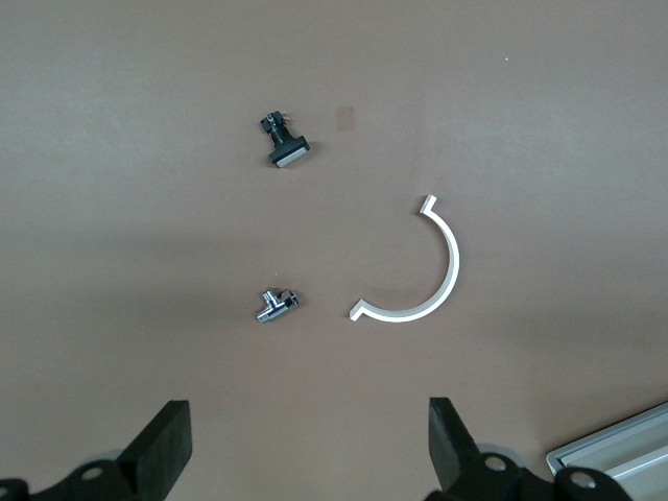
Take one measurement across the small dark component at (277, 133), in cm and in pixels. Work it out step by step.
Physical span ≈ 6.3 cm
Opposite edges: (266, 117), (294, 158)
Span in the image = √((294 - 266)² + (158 - 117)²) = 50 px
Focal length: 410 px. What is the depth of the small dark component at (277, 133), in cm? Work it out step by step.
Depth = focal length · physical span / span in the image = 410 · 6.3 / 50 = 51.7 cm
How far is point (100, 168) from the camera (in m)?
0.525
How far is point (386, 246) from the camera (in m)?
0.542
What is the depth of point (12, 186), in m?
0.529
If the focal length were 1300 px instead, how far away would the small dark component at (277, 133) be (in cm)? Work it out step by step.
Depth = focal length · physical span / span in the image = 1300 · 6.3 / 50 = 163.8 cm
